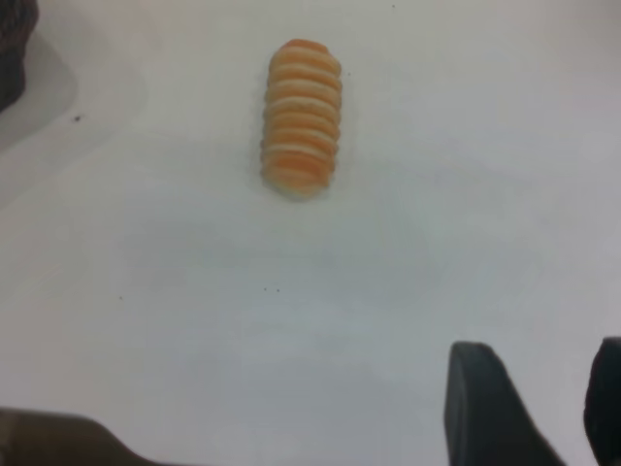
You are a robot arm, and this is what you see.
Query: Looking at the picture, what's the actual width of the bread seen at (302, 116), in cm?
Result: The bread seen at (302, 116): about 6.1 centimeters.
